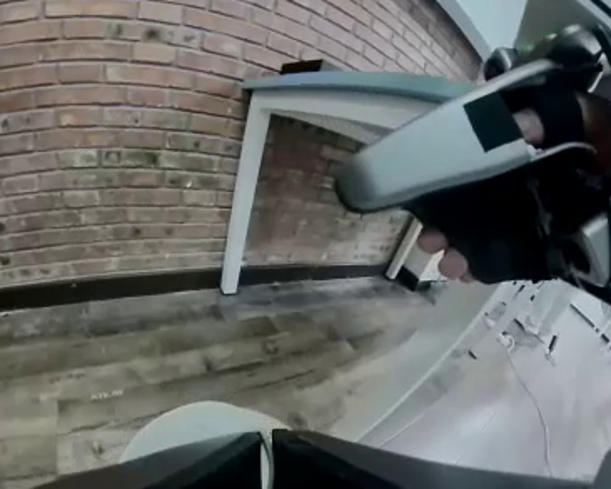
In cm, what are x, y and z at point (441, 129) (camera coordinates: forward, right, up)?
(9.0, 5.0, 4.3)

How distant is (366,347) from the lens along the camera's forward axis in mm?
949

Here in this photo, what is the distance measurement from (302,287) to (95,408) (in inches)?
37.71

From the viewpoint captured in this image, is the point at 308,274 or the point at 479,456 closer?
the point at 479,456

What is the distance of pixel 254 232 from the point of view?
3.237 feet

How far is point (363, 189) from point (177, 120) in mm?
751

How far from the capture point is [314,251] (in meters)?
1.22

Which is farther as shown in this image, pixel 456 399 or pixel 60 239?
pixel 456 399

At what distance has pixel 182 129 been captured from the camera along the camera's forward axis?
2.231 ft

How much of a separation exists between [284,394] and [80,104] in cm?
97.5

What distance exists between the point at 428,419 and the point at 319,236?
2.838 feet

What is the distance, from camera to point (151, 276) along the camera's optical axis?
79.1 centimetres

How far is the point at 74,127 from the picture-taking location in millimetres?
498

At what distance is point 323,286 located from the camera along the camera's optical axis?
1.28m

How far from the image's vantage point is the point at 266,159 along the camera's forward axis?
878mm

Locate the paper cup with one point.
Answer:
(181, 428)

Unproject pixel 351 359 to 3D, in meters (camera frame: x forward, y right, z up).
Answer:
(0.859, 0.178, -0.411)
